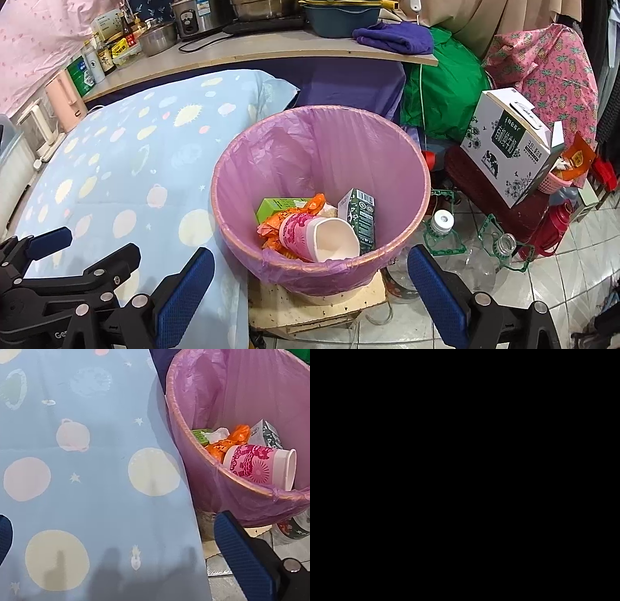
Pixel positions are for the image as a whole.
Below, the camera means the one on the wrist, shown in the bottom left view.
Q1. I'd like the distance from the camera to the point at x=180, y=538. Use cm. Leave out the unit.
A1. 21.0

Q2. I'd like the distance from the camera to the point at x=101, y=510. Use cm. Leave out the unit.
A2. 21.1

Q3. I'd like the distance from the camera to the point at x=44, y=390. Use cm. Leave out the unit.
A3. 26.2

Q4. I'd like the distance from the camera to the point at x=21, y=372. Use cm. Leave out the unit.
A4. 27.3

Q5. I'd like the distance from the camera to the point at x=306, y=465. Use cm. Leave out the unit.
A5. 31.2

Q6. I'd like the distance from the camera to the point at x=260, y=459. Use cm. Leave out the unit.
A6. 26.0

